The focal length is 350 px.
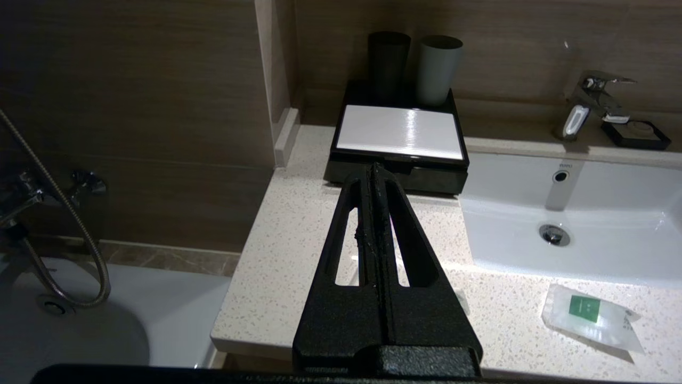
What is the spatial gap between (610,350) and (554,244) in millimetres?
334

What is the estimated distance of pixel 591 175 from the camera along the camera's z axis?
26.91 inches

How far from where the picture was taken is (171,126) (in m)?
0.566

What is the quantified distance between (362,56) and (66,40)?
485mm

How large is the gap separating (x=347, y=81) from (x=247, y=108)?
288 mm

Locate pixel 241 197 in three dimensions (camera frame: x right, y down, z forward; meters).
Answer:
(-0.189, 0.002, 0.661)

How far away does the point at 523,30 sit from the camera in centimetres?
63.6

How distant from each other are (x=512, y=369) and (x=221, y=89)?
0.514 meters

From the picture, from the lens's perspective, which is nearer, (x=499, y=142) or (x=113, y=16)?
(x=113, y=16)

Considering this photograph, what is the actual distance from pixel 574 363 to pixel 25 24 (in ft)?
2.649

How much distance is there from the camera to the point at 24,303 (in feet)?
2.494

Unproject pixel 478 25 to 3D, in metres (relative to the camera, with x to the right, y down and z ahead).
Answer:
(0.257, -0.316, 0.640)

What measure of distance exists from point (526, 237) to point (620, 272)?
0.532 ft

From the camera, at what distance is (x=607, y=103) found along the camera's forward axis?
59.5cm

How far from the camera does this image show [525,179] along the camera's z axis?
0.701 metres

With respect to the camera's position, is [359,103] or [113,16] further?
[359,103]

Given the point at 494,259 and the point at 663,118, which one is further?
the point at 663,118

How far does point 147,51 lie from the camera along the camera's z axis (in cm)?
48.4

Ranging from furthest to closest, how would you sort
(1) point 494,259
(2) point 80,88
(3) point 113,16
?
(1) point 494,259, (2) point 80,88, (3) point 113,16

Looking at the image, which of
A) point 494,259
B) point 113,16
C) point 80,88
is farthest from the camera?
point 494,259

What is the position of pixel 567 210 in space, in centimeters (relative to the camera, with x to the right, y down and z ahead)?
(48.4, 3.3, 73.1)

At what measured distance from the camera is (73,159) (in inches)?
25.33

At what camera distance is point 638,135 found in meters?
0.675
